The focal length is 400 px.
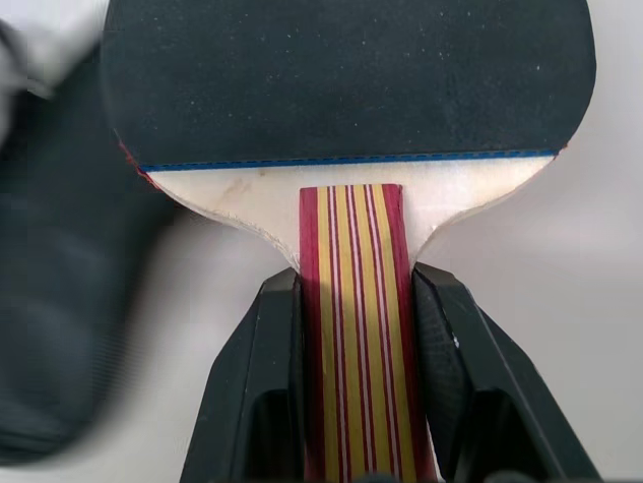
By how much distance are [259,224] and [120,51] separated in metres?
0.061

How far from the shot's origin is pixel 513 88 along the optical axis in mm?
102

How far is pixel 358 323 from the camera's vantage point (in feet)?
0.260

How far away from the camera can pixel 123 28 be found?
0.348 feet

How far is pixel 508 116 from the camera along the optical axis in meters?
0.101

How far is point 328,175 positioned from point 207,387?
5.7 cm

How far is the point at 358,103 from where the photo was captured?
102 millimetres

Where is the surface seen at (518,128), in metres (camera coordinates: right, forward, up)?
(0.050, 0.101, 0.029)

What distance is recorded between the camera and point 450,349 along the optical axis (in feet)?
0.213

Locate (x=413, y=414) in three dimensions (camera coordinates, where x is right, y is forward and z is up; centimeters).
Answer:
(1.8, 7.5, -3.3)

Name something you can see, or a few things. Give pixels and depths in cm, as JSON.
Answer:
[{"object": "paddle", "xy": [345, 91], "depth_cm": 10.3}]

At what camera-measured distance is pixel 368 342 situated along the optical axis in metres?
0.078

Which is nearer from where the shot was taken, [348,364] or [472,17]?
[348,364]

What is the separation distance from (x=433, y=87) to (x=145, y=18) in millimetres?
80

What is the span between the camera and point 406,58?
0.103m

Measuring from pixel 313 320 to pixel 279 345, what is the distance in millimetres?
16

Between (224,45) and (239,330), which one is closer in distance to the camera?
(239,330)
